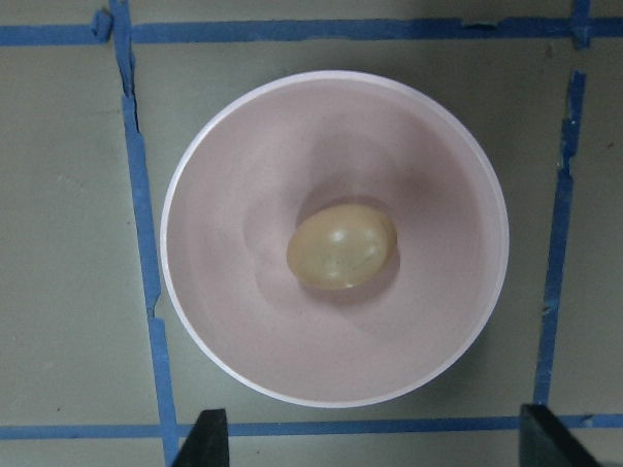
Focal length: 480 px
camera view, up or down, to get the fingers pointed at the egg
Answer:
Up.
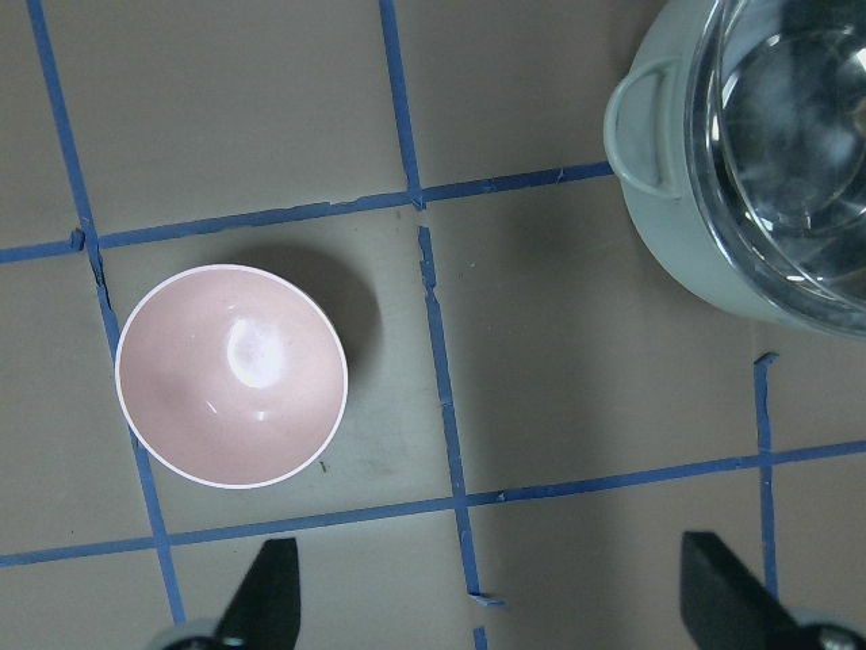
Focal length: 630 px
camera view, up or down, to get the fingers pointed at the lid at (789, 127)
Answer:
Up.
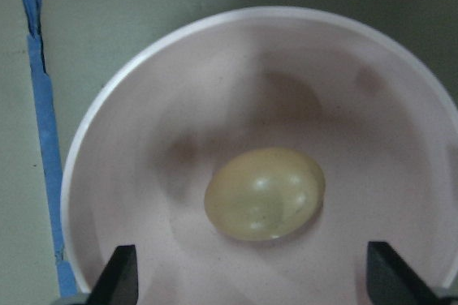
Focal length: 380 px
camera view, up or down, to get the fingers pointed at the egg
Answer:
Up.
